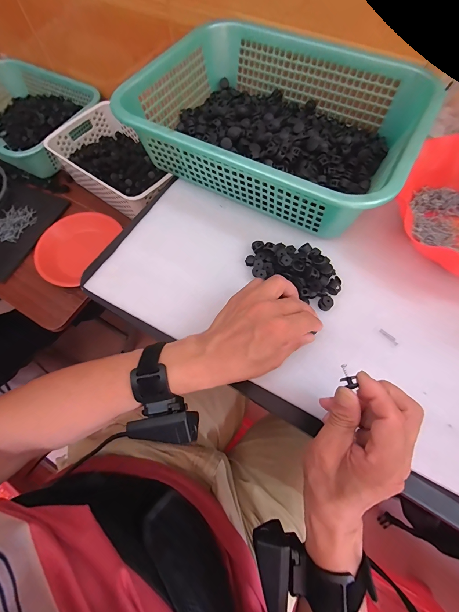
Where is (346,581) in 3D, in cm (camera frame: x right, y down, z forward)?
(9.5, 22.5, 23.5)

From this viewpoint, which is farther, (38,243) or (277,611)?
(38,243)

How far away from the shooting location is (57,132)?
2.222 ft

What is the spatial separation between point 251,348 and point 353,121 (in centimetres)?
44.4

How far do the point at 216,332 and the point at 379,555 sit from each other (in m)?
1.02

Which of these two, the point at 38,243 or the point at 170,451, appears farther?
the point at 38,243

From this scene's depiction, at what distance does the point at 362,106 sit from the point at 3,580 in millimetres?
674

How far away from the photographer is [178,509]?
0.32 meters

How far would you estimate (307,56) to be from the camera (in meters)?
0.46

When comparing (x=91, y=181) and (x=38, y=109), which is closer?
(x=91, y=181)

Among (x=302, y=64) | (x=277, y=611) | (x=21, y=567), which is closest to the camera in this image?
(x=21, y=567)

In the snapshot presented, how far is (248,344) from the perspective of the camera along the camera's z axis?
273 mm

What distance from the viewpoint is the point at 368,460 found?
214 mm

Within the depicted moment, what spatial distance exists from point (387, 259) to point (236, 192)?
222 millimetres

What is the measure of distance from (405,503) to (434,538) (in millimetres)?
82

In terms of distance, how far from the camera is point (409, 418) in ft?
0.74

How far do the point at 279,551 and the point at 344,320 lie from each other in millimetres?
241

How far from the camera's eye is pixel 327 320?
35.2cm

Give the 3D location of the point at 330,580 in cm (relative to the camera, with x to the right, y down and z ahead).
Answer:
(8.5, 23.0, 24.0)

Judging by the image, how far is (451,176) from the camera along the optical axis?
40.4cm

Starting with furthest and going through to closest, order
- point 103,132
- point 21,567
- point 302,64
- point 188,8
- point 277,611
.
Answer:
1. point 103,132
2. point 188,8
3. point 302,64
4. point 277,611
5. point 21,567

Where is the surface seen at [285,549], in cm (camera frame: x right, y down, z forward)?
(4.9, 21.6, 25.5)

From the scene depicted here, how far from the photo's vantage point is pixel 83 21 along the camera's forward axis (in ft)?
2.84
